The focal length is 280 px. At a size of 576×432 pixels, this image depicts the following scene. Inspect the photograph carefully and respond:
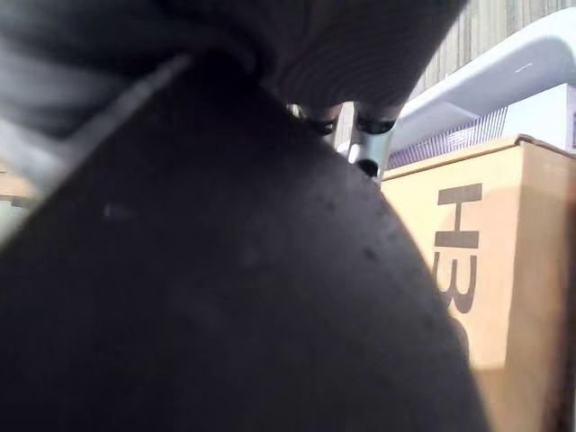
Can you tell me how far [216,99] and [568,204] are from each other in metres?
0.28

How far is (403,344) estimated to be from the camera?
6.7 centimetres

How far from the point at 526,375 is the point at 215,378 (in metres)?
0.28

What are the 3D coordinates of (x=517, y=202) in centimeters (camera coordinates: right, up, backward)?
(18.6, 2.2, -21.7)

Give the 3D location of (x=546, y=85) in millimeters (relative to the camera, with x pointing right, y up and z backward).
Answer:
(272, 146, -280)

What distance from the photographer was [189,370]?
5.0 cm

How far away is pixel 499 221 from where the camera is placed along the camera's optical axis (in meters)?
0.23

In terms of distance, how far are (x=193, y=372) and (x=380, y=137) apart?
0.11 m

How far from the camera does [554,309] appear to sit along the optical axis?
0.22 metres

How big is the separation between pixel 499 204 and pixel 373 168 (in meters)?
0.17

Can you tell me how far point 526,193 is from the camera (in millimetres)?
215

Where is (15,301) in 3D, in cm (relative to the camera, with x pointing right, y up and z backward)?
(-3.9, -1.1, -4.3)

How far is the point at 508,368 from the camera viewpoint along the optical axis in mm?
216

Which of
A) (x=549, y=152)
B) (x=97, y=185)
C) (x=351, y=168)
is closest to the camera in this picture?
(x=97, y=185)

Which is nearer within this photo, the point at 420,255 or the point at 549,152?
the point at 420,255

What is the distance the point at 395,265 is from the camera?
0.226 feet

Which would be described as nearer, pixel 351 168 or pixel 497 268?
pixel 351 168

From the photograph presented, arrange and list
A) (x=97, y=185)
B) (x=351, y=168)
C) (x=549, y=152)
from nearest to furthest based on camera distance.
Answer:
(x=97, y=185)
(x=351, y=168)
(x=549, y=152)

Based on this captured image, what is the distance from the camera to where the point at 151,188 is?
0.05 meters

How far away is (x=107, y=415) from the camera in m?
0.04

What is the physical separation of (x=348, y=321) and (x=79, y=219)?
0.185 ft

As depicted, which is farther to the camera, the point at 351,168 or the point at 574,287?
the point at 574,287

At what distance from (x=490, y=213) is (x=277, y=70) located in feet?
0.81
